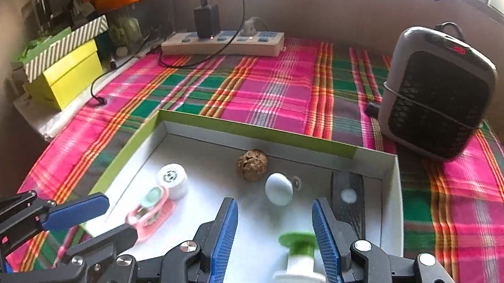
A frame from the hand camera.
How wide should I open the fingers to get around the pale egg-shaped knob, in metres? Round it. Digits only.
0.02
What is the distance between the camera and the brown walnut, in metres? Round it. Digits only.
0.18
Estimate how far from the lens the green-and-white spool is. Answer in metres. Round it. Digits only.
0.12
Between the white round jar @ [173, 180] and the grey heater @ [437, 94], how far is it, in metres? Round it. Digits only.
0.25
Any idea how far the mint lid @ [150, 213] is from the pale egg-shaped knob @ [279, 189], in metres? Round it. Digits only.
0.10
How far apart are the brown walnut @ [253, 164] and the black charger @ [207, 21] in real space, point to point, in metres? Round it. Digits only.
0.34
